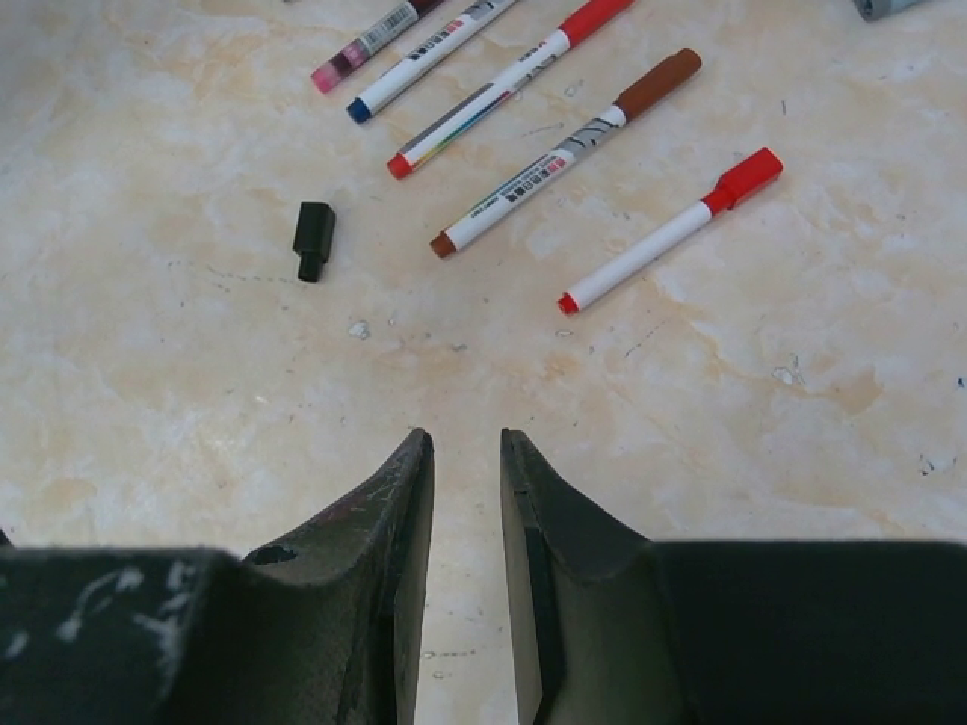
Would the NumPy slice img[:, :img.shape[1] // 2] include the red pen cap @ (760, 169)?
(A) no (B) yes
(A) no
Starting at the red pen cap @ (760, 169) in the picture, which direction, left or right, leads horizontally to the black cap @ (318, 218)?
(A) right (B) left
(B) left
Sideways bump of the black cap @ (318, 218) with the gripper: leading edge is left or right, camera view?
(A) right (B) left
(B) left
